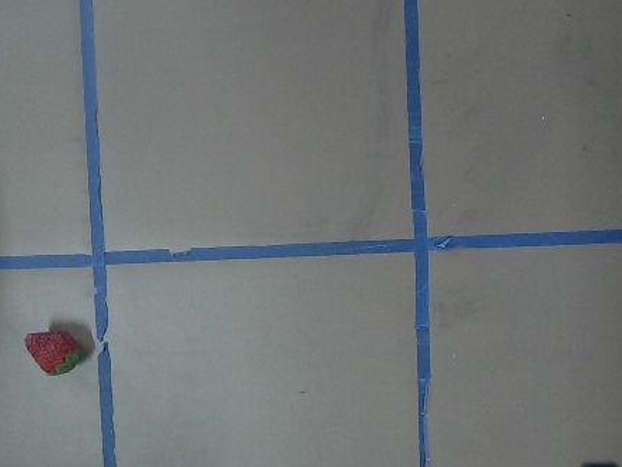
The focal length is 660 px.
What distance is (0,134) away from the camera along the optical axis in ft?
1.66

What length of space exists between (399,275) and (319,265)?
6.0 cm

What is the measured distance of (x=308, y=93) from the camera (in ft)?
1.61

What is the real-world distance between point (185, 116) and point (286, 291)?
5.95 inches

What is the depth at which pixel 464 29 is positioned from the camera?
483 millimetres

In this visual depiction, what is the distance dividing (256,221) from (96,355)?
0.16 metres

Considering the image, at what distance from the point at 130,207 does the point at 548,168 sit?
1.026 feet

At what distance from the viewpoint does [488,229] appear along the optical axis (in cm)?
48.8

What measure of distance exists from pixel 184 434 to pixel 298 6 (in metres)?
0.33

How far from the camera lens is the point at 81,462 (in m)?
0.51

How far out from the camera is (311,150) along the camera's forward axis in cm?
49.3

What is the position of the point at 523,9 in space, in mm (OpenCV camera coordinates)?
(154, -163, 480)

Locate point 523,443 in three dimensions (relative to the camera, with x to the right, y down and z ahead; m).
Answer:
(0.160, 0.159, 0.493)

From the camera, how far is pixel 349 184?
1.615ft

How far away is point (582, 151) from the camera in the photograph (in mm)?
482

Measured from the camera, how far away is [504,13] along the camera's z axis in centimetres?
48.1

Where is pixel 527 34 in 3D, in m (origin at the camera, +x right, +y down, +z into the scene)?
(0.158, -0.145, 0.481)

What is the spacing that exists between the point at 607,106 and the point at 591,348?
0.18 meters
